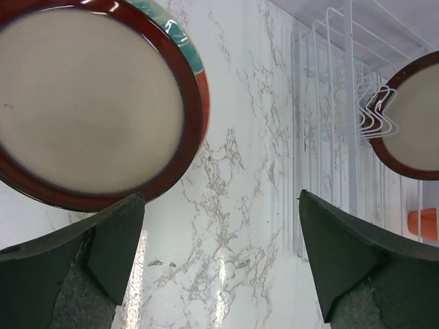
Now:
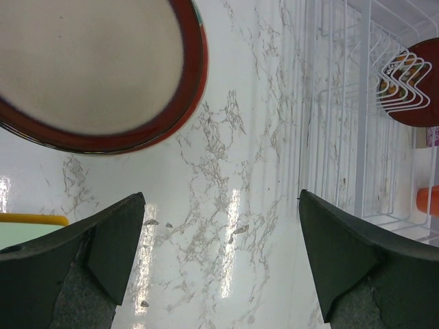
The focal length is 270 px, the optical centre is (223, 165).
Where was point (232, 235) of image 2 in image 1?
[234, 270]
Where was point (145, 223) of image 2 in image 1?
[149, 264]
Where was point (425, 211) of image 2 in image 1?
[416, 233]
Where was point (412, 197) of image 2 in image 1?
[403, 220]
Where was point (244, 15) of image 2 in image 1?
[240, 58]
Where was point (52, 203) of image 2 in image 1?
hidden
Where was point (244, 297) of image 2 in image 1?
out of view
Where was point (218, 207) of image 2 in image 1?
[220, 243]
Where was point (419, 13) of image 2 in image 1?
[397, 52]
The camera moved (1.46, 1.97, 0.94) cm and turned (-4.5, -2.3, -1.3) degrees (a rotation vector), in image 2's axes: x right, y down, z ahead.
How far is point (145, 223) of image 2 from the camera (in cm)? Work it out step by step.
In image 1: (149, 264)
Lens distortion: small
With the camera's turn undone = (149, 264) rotated by (4.5, 2.3, 1.3) degrees = (160, 238)
Disparity in x = 160 − 145 = 15 px
Pixels from centre = 160 − 223 = -63 px
Depth = (focal length × move right − pixels from centre × move ahead) ÷ disparity = (270 × 1.46 − (-63) × 0.94) ÷ 15 = (394.2 − (-59.22)) ÷ 15 = 453.42 ÷ 15 = 30.2 cm
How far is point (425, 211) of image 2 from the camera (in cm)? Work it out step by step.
In image 1: (416, 233)
Lens distortion: small
With the camera's turn undone = (416, 233) rotated by (4.5, 2.3, 1.3) degrees = (428, 217)
Disparity in y = 217 − 211 = 6 px, too small to triangulate
Depth by eye ≈ 65.1 cm
